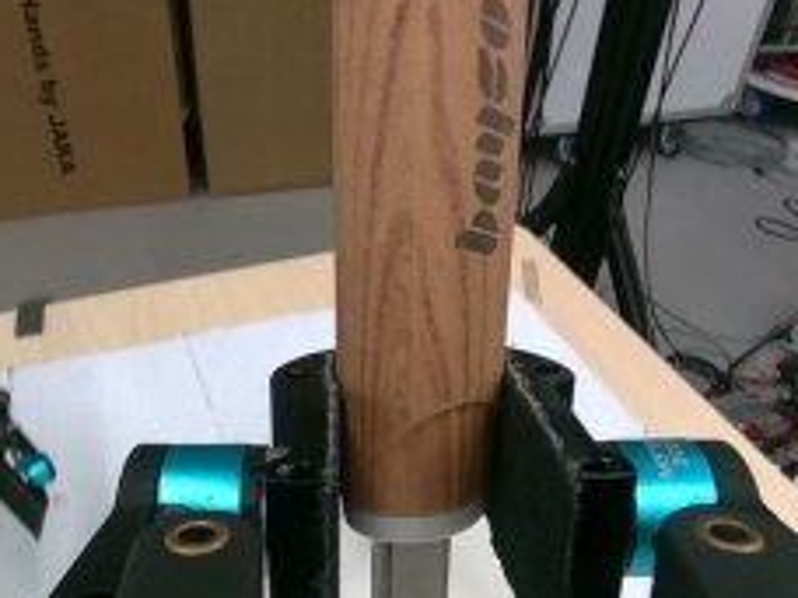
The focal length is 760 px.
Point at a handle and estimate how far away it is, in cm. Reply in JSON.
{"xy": [432, 22], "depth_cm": 8.1}
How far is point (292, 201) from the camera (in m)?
2.009
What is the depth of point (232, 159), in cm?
196.3
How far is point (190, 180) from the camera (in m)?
2.065
